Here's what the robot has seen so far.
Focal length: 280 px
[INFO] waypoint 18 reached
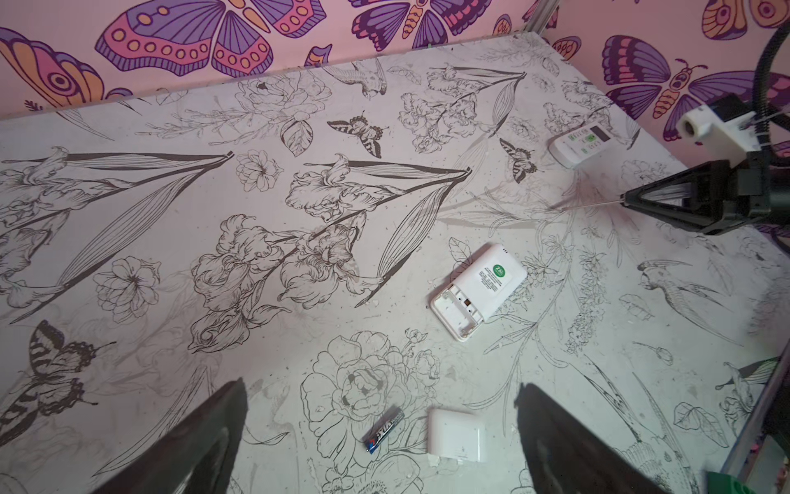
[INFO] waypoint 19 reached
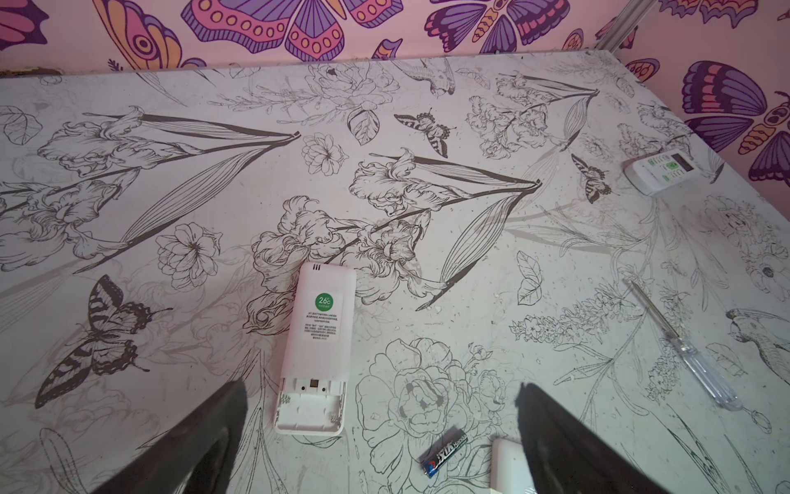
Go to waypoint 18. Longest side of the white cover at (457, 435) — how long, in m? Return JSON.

{"estimate_m": 0.058}

